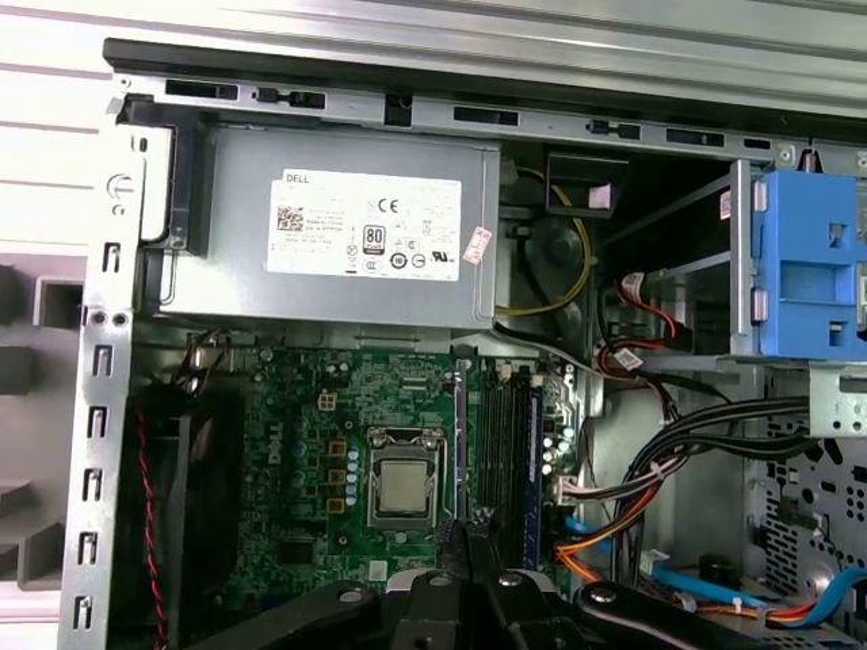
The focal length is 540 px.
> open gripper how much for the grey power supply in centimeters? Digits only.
7.8
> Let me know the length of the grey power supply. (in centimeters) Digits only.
11.6
